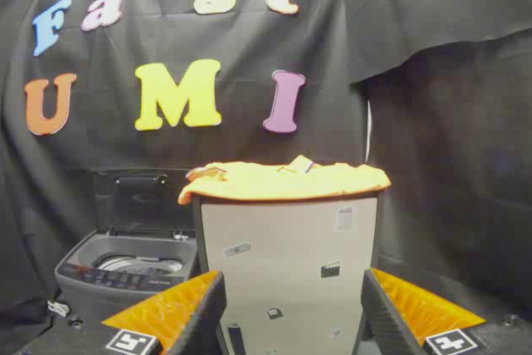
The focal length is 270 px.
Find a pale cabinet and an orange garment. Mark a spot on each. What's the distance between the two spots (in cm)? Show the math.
Pale cabinet: at (290, 291), depth ≈ 54.7 cm
Orange garment: at (283, 182), depth ≈ 53.4 cm
Gap across the image ≈ 28.3 cm
Depth gap = 54.7 − 53.4 = 1.3 cm
Distance = √(gap across the image² + depth gap²) = √(28.3² + 1.3²) = 28.3 cm
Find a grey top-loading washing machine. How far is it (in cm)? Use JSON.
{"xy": [125, 274], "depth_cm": 51.9}
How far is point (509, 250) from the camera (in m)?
0.494
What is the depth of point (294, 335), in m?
0.579
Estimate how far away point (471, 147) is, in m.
0.603
